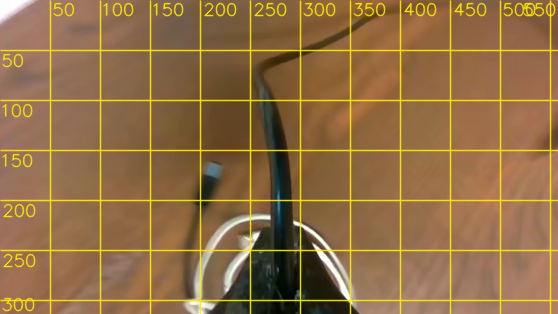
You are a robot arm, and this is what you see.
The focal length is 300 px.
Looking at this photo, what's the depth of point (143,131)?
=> 0.280 metres
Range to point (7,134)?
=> 0.286 metres
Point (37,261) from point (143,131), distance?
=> 0.141 metres
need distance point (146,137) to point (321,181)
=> 0.165 metres
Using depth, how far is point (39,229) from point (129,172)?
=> 0.091 metres
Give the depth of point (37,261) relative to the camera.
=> 0.255 metres
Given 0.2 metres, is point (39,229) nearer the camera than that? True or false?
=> false
